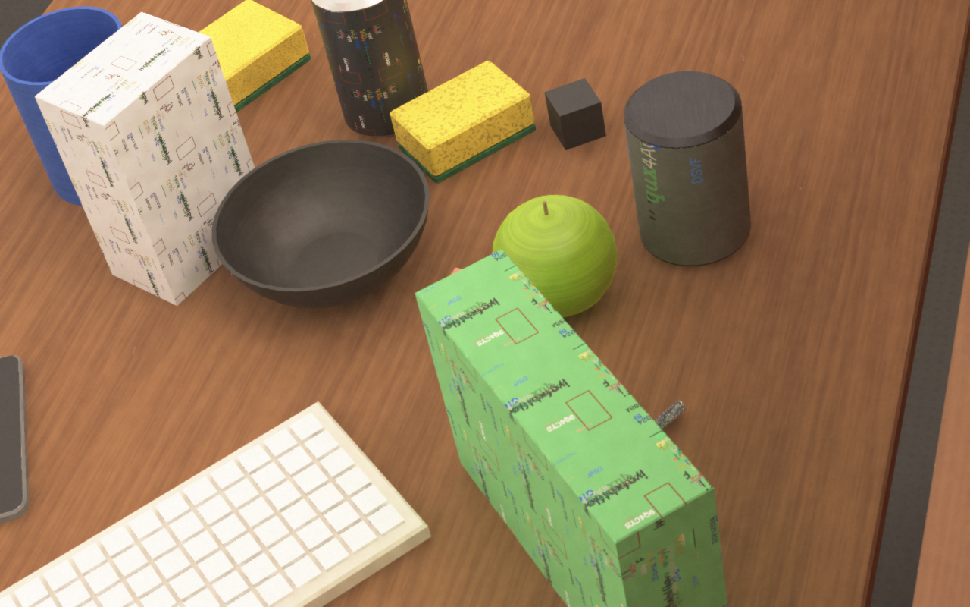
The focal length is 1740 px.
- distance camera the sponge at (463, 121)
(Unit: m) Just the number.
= 1.24
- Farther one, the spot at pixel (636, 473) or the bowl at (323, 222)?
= bowl at (323, 222)
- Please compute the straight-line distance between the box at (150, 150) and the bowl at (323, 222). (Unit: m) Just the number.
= 0.15
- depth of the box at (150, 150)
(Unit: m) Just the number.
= 1.13
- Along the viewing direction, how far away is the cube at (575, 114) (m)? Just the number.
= 1.23
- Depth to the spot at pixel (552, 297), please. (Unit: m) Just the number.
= 1.09
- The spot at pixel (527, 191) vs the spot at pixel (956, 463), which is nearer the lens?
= spot at pixel (956, 463)
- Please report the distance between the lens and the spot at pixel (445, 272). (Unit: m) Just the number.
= 1.18
